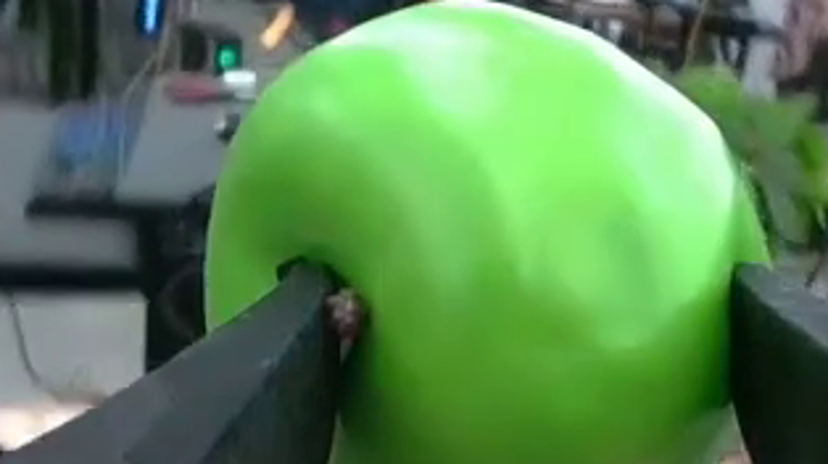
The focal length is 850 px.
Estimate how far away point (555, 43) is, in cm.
11.2
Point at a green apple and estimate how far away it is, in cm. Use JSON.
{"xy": [494, 283], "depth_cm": 9.5}
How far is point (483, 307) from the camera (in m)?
0.095
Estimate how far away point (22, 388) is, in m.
0.822
